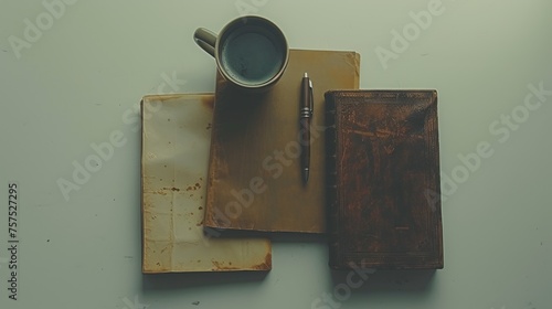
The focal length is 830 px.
- Give the depth of the yellowed paper relative to the camera.
- 101.8 centimetres or so.
- Estimate depth: the spot at pixel <391, 256>.
- The spot at pixel <391, 256> sits about 101.3 centimetres away.
- Tell me how far into the scene the tan notebook near <274, 149> sits, measured from the camera.
- Estimated at 102.3 centimetres.
- Work out how far the spot at pixel <99, 74> is from the tan notebook near <274, 149>.
- Roughly 24.0 centimetres in a straight line.
- In this image, is the gray coffee mug over 210 centimetres away from the camera? (yes/no)
- No.
- How far is the spot at pixel <446, 194> from me, looking through this camera?
- Approximately 105.5 centimetres.
- the depth at the spot at pixel <99, 74>?
- Looks like 104.2 centimetres.
